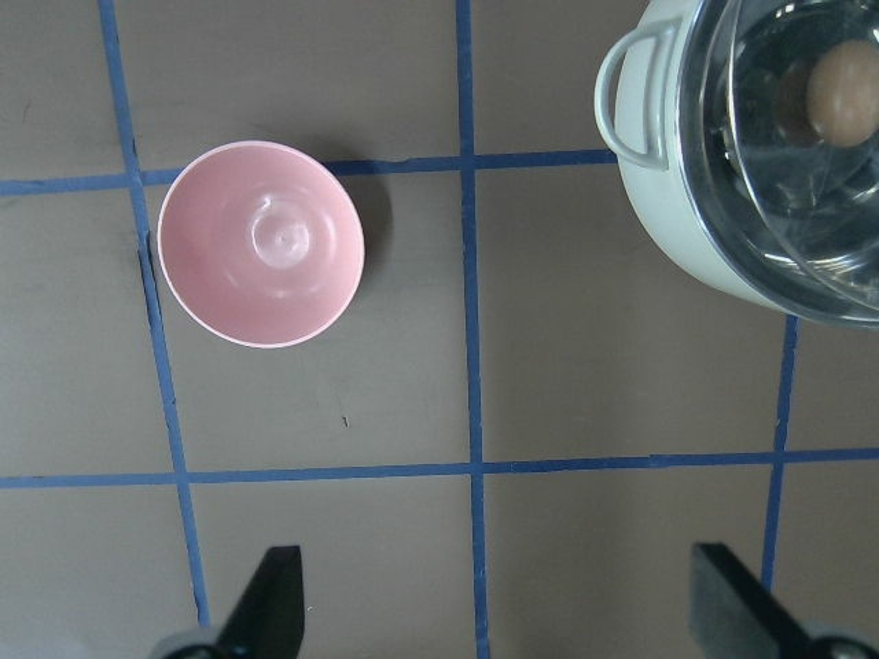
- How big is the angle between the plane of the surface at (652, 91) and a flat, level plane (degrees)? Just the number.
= 74
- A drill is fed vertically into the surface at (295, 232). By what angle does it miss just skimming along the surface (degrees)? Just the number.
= 89
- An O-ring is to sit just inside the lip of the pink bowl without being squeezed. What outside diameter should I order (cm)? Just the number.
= 12
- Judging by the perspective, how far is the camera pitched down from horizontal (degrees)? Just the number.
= 75
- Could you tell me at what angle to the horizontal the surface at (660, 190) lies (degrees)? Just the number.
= 86
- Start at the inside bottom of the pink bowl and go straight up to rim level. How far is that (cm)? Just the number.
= 4
